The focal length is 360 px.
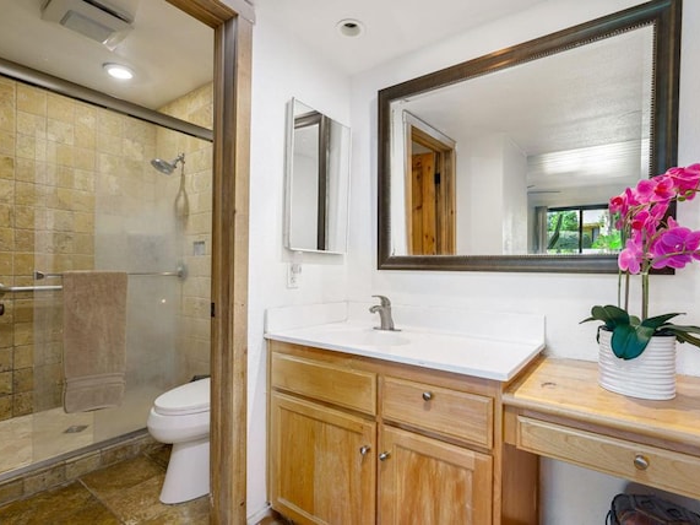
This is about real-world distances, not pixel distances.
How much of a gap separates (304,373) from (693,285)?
141cm

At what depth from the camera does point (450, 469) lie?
1.11 m

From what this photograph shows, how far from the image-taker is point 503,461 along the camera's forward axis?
103 cm

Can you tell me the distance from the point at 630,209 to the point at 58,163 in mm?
2984

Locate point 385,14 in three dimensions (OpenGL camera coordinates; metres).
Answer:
(0.15, 1.06, -1.56)

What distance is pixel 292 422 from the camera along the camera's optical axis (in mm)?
1515

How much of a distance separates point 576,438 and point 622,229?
70 centimetres

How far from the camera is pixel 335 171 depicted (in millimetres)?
1908

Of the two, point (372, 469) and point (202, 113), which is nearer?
point (372, 469)

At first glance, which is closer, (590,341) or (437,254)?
(590,341)

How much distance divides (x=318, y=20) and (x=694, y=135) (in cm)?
151

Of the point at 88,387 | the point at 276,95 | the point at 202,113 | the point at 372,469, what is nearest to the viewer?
the point at 372,469

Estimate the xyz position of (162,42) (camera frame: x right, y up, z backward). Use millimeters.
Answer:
(-995, 1171, -1973)

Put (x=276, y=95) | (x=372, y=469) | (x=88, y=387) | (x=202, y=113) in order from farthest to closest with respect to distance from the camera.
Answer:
(x=202, y=113)
(x=88, y=387)
(x=276, y=95)
(x=372, y=469)

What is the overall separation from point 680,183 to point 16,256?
3.17 meters

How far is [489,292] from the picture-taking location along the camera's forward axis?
158cm

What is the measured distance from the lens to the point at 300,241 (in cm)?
174

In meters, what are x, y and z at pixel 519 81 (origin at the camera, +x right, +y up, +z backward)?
(0.72, 0.76, -1.51)

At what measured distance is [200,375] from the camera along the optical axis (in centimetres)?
251

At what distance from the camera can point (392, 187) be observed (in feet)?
6.13

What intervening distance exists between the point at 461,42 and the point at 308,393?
1.69 meters

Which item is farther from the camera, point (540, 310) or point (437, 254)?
point (437, 254)

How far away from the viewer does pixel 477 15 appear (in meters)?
1.54
